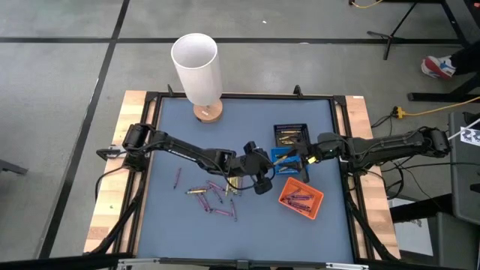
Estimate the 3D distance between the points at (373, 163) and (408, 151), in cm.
12.8
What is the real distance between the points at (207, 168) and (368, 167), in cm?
60.5
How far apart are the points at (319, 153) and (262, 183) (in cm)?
21.9
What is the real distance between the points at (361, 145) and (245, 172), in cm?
39.0
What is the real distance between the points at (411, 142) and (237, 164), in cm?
52.6
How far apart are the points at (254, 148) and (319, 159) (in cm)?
22.7
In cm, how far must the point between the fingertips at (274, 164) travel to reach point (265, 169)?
7.4
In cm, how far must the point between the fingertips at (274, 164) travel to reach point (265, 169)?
7.5
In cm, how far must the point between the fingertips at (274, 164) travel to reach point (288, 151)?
7.8
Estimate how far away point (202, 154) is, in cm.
73.5
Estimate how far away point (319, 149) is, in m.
0.814
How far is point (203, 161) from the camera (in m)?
0.727
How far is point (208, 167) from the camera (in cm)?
73.5
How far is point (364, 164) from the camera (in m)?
0.881
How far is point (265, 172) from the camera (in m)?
0.830
